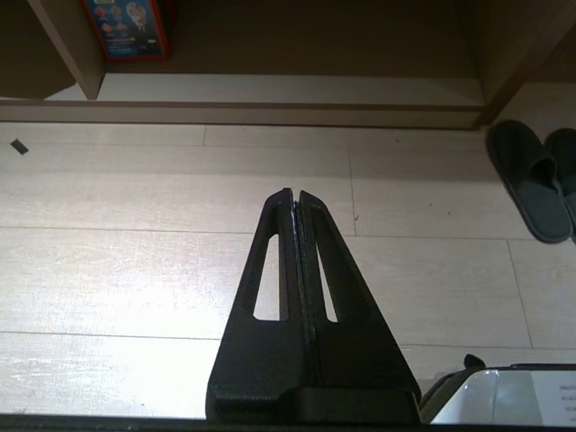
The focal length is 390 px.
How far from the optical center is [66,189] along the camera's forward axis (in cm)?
76.0

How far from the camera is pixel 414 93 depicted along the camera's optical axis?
0.802 metres

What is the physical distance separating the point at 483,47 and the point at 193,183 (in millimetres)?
642

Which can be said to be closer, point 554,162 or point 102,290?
point 102,290

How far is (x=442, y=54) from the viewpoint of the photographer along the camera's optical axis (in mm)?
846

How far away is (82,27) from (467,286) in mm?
850

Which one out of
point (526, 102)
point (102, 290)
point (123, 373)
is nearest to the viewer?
point (123, 373)

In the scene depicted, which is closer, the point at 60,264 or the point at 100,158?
the point at 60,264

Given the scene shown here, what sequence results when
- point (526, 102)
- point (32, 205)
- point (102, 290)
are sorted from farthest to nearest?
point (526, 102)
point (32, 205)
point (102, 290)

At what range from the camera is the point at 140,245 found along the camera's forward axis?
71.9 cm

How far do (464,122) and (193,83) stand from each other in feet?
1.857

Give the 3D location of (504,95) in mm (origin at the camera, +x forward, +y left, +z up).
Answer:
(770, -409, 229)

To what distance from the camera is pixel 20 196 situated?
747mm

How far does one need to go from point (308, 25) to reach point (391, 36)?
182mm

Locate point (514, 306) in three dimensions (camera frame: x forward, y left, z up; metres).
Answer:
(0.713, -0.398, -0.161)

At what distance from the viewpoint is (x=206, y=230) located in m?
0.740

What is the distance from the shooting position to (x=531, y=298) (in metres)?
0.721

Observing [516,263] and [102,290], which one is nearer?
[102,290]

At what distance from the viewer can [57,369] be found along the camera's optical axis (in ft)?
2.035

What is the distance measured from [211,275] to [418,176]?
459 millimetres

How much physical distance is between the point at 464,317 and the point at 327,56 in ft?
1.896

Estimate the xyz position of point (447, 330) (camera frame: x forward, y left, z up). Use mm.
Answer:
(689, -273, -198)

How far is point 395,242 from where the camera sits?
2.465 ft
